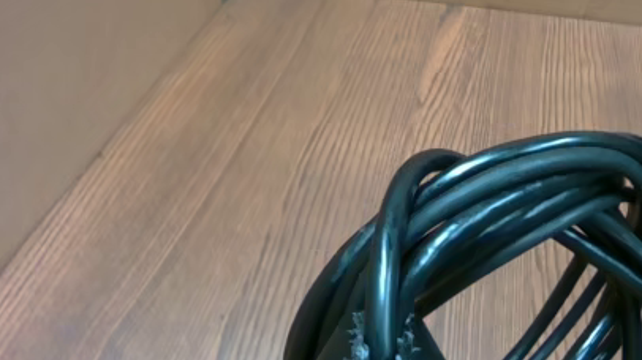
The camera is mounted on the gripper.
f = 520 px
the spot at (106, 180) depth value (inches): 25.7
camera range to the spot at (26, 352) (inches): 20.5
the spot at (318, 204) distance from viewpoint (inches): 23.4
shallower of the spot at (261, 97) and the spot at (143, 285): spot at (143, 285)
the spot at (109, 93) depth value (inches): 27.2
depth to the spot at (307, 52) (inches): 30.9
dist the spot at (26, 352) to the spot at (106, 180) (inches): 8.2
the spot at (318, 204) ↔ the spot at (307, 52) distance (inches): 11.5
